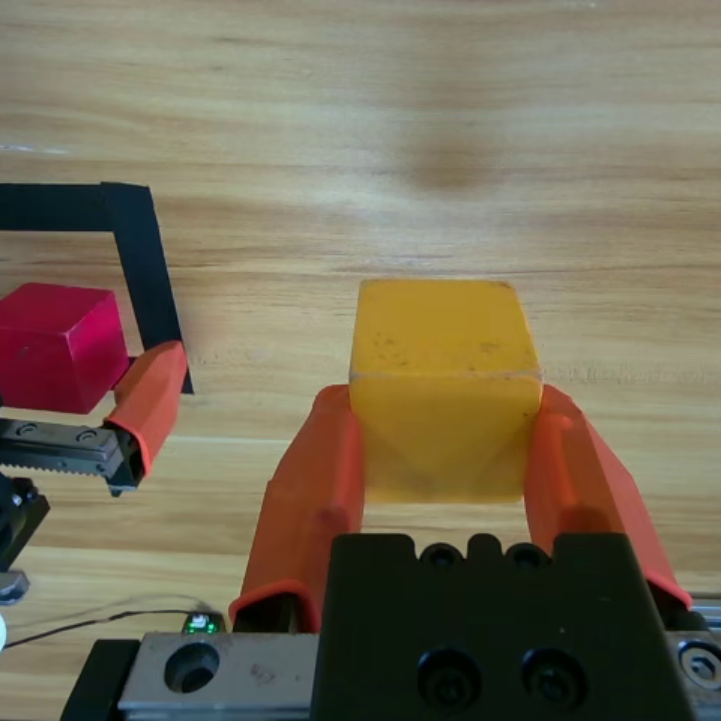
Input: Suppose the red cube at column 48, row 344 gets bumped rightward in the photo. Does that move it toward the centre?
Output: Yes.
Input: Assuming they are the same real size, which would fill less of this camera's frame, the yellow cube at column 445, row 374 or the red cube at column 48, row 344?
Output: The red cube.
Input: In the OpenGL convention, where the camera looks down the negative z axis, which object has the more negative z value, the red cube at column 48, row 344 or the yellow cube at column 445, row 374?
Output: The red cube.
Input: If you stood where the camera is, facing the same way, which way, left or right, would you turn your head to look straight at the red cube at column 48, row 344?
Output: Left.
